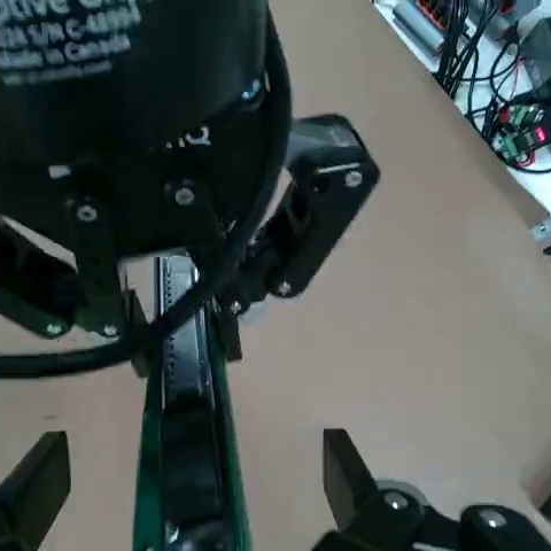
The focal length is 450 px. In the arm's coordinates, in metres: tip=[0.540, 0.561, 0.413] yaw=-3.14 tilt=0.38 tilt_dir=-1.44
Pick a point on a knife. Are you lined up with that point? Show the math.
Knife: at (186, 436)
Where the gripper would land: (199, 433)
Error right in the picture ≈ -0.001 m
Error up in the picture ≈ 0.001 m
Picture right, in the arm's axes = (cos(yaw), sin(yaw)) = (cos(-3.14), sin(-3.14)) = (-1.000, -0.002)
Picture up, in the arm's axes = (-sin(yaw), cos(yaw)) = (0.002, -1.000)
Move = error right * picture right + error up * picture up = -0.001 * (-1.000, -0.002) + 0.001 * (0.002, -1.000) = (0.001, -0.001) m
New position = tip + move = (0.540, 0.561) + (0.001, -0.001) = (0.541, 0.560) m
Length of the move = sqrt(0.001^2 + (-0.001)^2) = 0.001 m
Lined up (within 0.02 m)? 0.001 < 0.02, so yes
